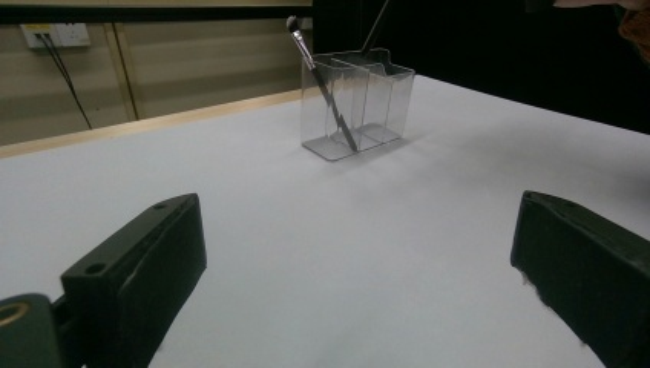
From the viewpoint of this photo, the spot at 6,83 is 41.9 inches away.
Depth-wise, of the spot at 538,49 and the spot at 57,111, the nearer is the spot at 538,49.
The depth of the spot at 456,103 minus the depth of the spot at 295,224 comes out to 11.7 inches.
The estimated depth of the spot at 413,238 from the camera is 10.5 inches.
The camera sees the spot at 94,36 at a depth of 46.1 inches.
